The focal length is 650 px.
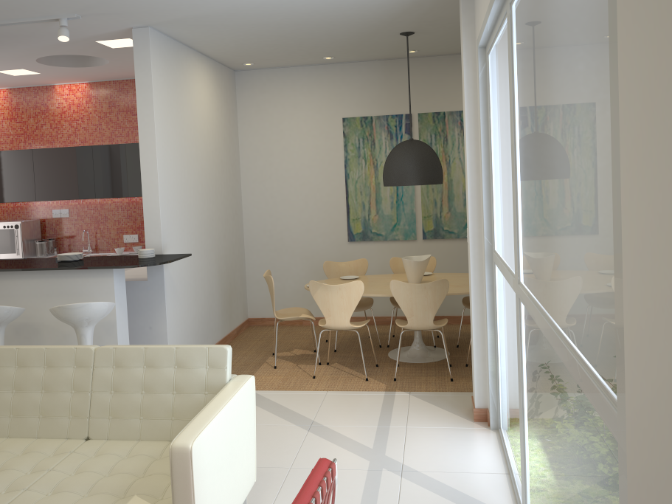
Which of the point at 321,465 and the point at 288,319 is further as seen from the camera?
the point at 288,319

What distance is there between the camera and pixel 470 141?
4.61 m

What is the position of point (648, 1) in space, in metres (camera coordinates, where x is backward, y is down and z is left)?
(-0.98, -0.38, -0.47)

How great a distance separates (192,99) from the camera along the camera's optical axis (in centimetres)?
648

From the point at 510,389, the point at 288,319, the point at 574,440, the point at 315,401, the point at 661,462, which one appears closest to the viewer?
the point at 661,462

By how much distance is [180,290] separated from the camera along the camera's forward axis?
20.0ft

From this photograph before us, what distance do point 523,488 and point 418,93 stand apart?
5286mm

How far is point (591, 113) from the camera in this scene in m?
1.62

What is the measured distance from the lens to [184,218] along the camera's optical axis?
20.4 ft

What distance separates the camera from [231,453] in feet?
10.7

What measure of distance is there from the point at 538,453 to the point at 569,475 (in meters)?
0.68

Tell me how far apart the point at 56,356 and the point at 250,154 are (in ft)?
15.5

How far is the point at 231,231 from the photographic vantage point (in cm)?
767

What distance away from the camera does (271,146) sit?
7.99 meters

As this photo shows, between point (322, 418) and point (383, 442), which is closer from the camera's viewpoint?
point (383, 442)

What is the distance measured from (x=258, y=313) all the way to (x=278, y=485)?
172 inches

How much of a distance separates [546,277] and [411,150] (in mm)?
3960

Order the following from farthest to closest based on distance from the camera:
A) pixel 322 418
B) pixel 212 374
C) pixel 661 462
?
pixel 322 418 > pixel 212 374 > pixel 661 462

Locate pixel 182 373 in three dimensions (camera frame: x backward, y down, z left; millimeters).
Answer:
(-3589, 661, 836)

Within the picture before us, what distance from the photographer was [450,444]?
14.6 feet

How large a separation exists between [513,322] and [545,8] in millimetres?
1858

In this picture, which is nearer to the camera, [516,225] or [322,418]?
[516,225]

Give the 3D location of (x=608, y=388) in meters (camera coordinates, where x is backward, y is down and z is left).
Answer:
(-1.60, 0.33, -0.65)
